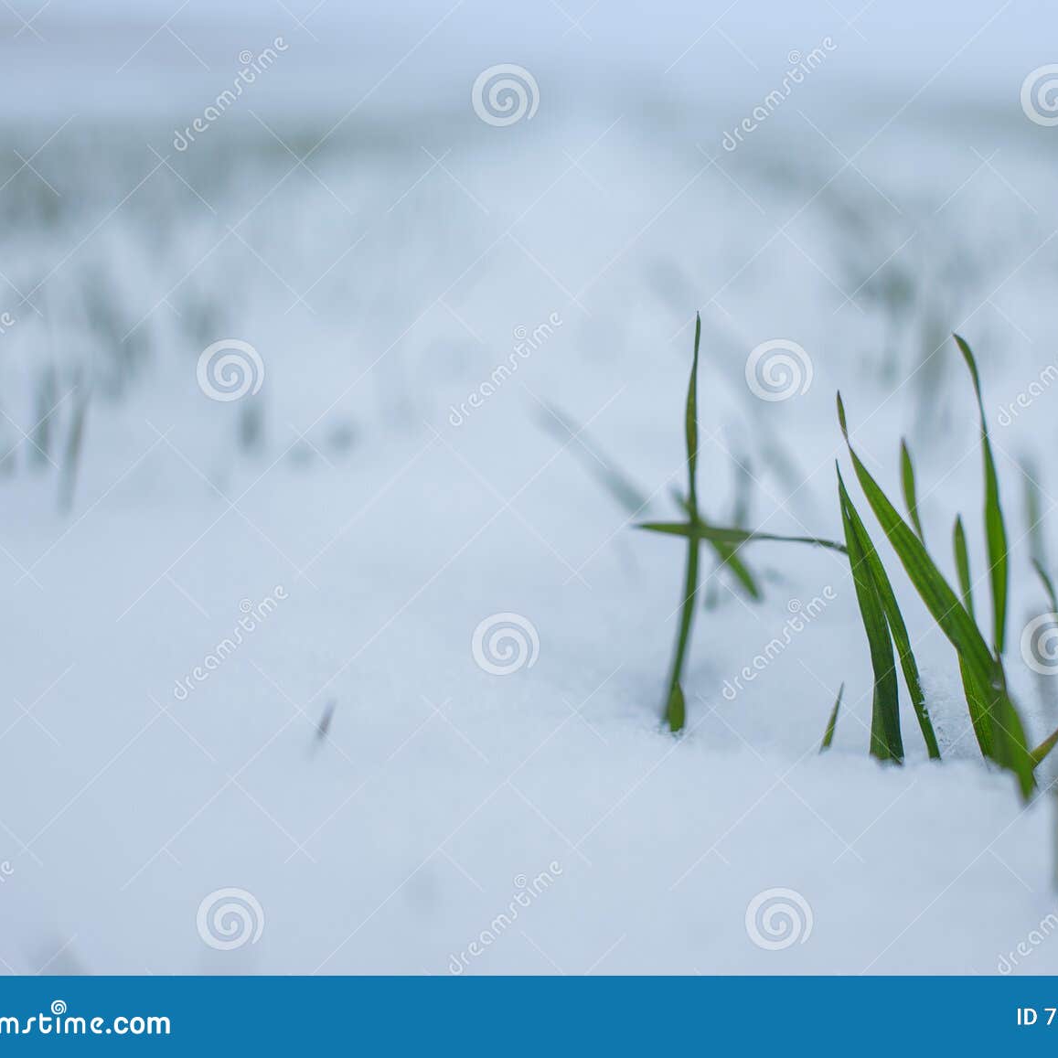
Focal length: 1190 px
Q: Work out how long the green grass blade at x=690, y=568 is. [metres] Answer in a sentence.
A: The true length of the green grass blade at x=690, y=568, not its pixel size, is 0.093 metres.
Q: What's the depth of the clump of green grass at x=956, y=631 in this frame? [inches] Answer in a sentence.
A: The depth of the clump of green grass at x=956, y=631 is 9.7 inches.
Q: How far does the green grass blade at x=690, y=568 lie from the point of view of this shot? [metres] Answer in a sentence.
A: Looking through the camera, the green grass blade at x=690, y=568 is about 0.272 metres away.
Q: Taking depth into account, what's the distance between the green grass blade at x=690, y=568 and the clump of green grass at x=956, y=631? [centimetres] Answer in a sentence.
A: Going straight from the green grass blade at x=690, y=568 to the clump of green grass at x=956, y=631 covers 6.1 centimetres.
